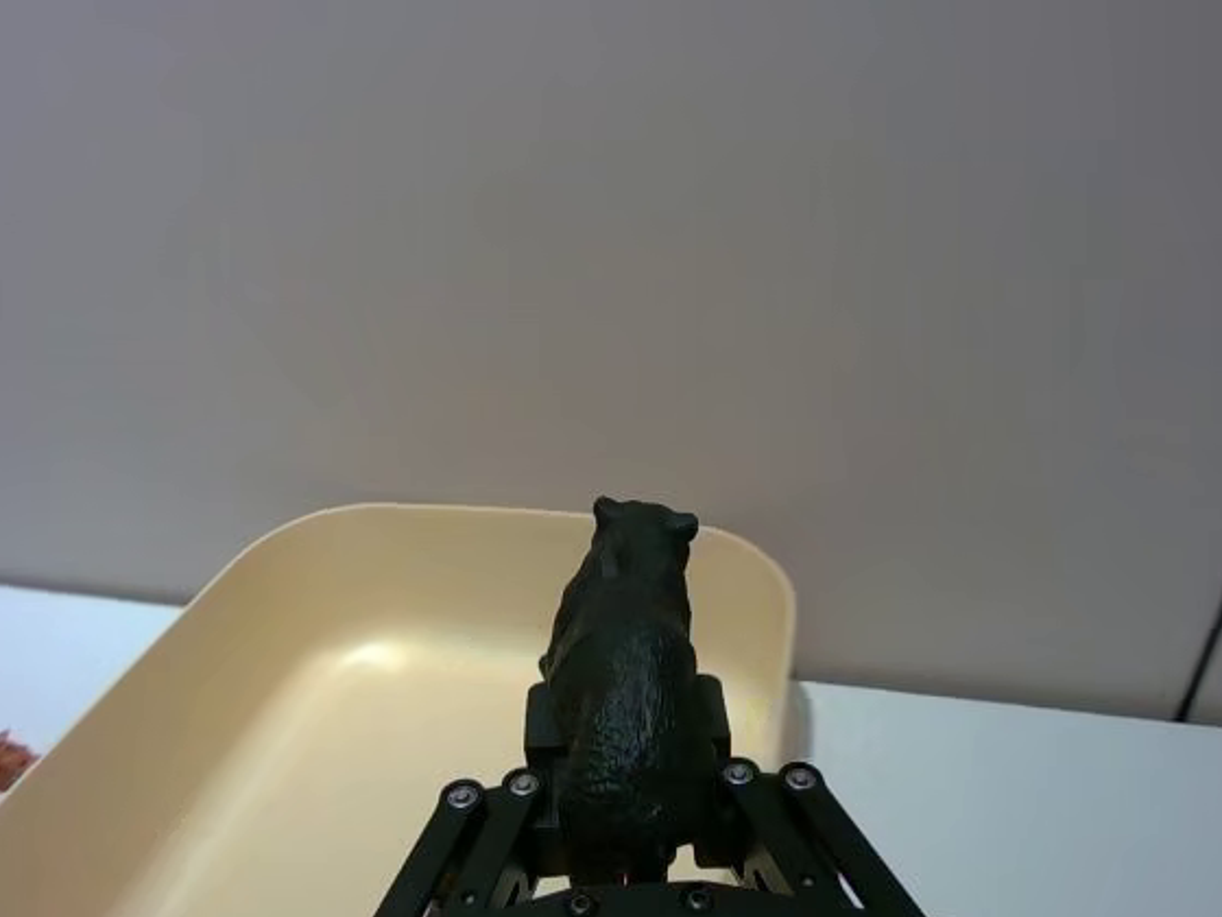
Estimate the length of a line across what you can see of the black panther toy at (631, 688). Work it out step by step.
Physical span ≈ 2.5 cm
Edges: (553, 695), (692, 684)
Span in pixels = √((692 − 553)² + (695 − 684)²) = 139 px
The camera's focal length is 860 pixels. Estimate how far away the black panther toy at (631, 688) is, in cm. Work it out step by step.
Depth = focal length × physical span ÷ span in pixels = 860 × 2.5 ÷ 139 = 15.5 cm
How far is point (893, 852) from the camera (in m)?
0.319
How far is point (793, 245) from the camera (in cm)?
26.7
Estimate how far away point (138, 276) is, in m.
0.341
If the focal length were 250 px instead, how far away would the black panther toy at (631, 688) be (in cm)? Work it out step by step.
Depth = focal length × physical span ÷ span in pixels = 250 × 2.5 ÷ 139 = 4.5 cm
